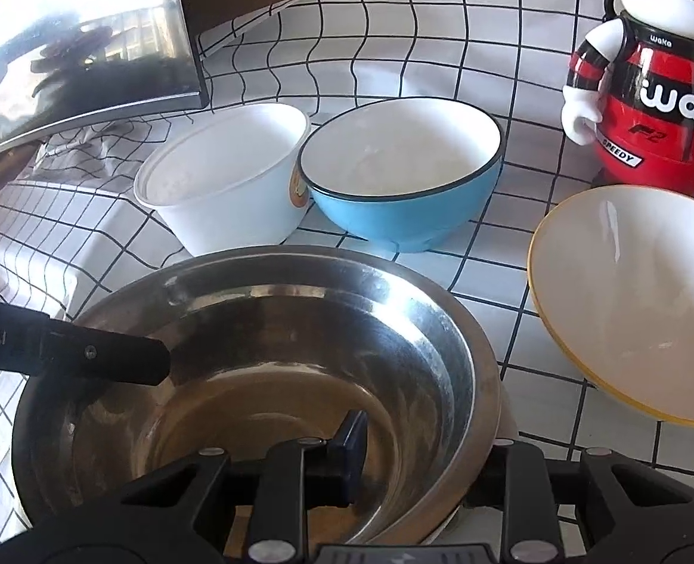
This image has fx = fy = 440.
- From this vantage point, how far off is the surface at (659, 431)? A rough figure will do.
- The surface at (659, 431) sits about 7 inches away.
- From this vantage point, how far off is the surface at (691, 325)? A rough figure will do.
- The surface at (691, 325) sits about 8 inches away.
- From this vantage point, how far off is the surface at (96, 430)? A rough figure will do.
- The surface at (96, 430) sits about 5 inches away.
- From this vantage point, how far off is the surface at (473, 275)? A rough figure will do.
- The surface at (473, 275) sits about 11 inches away.
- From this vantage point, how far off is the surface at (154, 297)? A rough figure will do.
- The surface at (154, 297) sits about 6 inches away.
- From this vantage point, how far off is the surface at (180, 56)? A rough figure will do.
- The surface at (180, 56) sits about 13 inches away.
